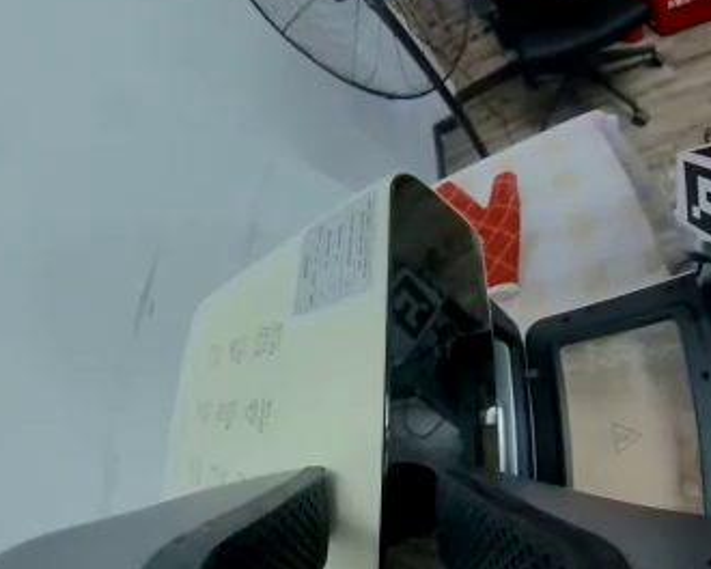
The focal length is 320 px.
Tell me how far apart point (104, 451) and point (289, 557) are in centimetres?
45.4

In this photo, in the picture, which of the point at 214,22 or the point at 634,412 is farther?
the point at 214,22

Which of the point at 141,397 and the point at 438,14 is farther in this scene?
the point at 438,14

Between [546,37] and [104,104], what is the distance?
1.345 metres

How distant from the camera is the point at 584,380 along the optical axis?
291 mm

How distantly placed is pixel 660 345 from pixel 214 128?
0.797 metres

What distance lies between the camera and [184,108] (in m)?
0.573

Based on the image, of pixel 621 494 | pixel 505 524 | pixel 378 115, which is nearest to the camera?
pixel 505 524

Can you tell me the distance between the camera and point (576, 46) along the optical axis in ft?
2.852

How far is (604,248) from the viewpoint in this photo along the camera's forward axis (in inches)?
12.74

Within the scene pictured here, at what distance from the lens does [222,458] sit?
0.424ft

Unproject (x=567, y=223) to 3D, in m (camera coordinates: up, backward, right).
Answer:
(0.081, -0.361, 0.264)

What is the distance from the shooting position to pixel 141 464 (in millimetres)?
382

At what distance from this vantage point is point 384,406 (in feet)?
0.320

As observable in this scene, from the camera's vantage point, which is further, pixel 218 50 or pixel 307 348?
pixel 218 50

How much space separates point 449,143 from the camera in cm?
143.5

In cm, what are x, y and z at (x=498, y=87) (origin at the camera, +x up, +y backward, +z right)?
(99.0, -140.9, 69.3)

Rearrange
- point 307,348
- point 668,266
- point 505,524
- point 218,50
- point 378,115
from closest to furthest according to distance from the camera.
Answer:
1. point 505,524
2. point 307,348
3. point 668,266
4. point 218,50
5. point 378,115

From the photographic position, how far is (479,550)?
67 mm

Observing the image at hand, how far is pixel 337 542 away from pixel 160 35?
2.893ft

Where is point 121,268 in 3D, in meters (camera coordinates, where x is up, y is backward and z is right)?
(0.028, -0.437, -0.351)

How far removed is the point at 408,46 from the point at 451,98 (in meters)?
0.221

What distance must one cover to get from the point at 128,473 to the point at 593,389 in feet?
1.953
